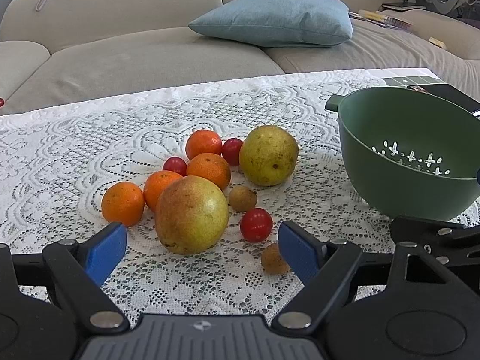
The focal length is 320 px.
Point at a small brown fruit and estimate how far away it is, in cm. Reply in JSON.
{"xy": [270, 260], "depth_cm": 24.3}
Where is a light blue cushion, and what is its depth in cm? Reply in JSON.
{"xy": [272, 19], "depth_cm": 79.2}
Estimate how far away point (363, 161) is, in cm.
26.1
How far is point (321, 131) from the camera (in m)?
0.438
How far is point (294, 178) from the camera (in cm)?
35.5
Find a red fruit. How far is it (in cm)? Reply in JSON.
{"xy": [255, 223], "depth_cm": 27.0}
